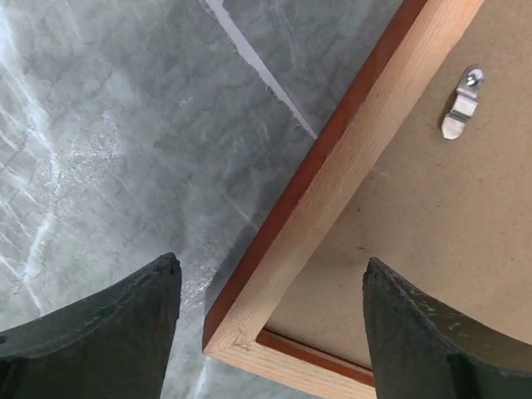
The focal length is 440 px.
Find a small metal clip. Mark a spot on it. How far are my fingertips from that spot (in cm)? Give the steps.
Where the fingertips would meet: at (271, 264), depth ~ 14.9 cm
Small metal clip: at (472, 80), depth ~ 13.5 cm
Ahead = object depth - fingertip depth = 13.5 - 14.9 = -1.4 cm
Right of the fingertips ~ 6.3 cm
Down from the fingertips ~ -5.9 cm
Distance = sqrt(ahead**2 + right**2 + down**2) = sqrt((-1.4)**2 + 6.3**2 + (-5.9)**2) = 8.7 cm
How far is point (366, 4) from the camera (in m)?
0.131
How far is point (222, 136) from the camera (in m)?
0.142
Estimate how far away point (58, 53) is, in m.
0.126
